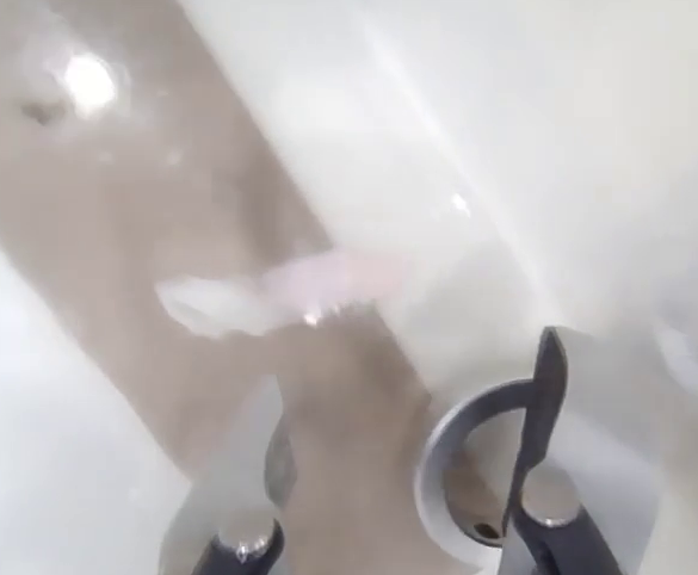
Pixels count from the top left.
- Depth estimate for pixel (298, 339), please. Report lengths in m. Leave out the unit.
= 0.133
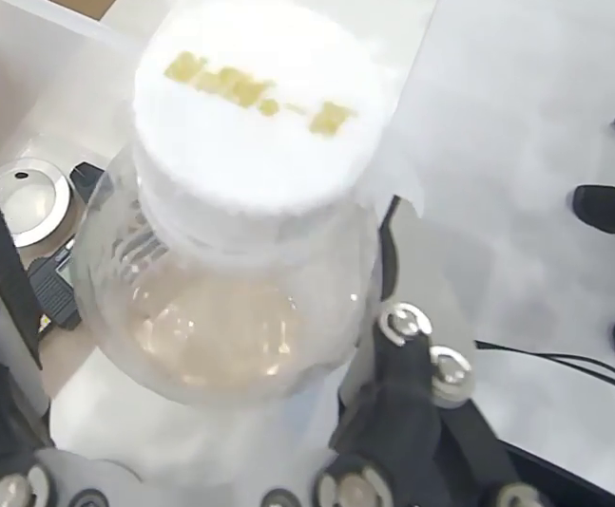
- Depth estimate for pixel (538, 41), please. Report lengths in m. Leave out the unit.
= 1.359
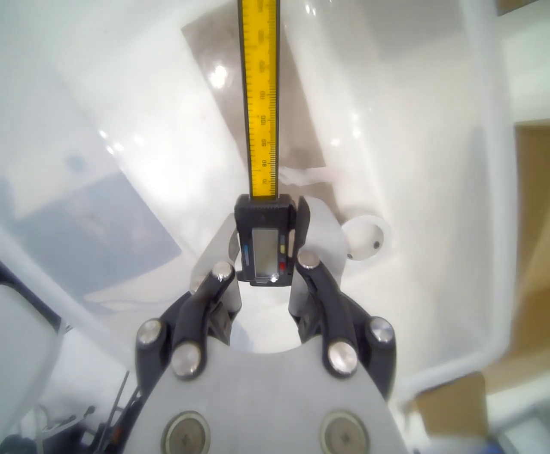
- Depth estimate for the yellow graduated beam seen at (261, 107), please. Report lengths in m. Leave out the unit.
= 0.089
